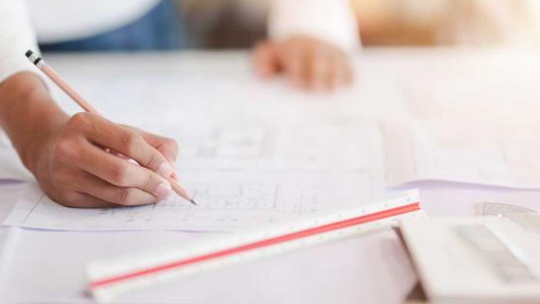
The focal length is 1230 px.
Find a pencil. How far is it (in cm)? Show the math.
Pixel: (90, 107)
Endpoints: (27, 52), (195, 203)
Size in pixels = √((195 - 27)² + (203 - 52)²) = 226 px
Real size ≈ 16.5 cm
Depth = focal length × real size / size in pixels = 1230 × 16.5 / 226 = 89.8 cm
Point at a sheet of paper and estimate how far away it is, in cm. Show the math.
Pixel: (240, 181)
Endpoints: (8, 224), (381, 155)
Size in pixels = √((381 - 8)² + (224 - 155)²) = 379 px
Real size ≈ 29.0 cm
Depth = focal length × real size / size in pixels = 1230 × 29.0 / 379 = 94.1 cm
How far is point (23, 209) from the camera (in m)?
0.905
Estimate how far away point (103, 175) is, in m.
0.863
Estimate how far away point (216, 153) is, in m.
1.009
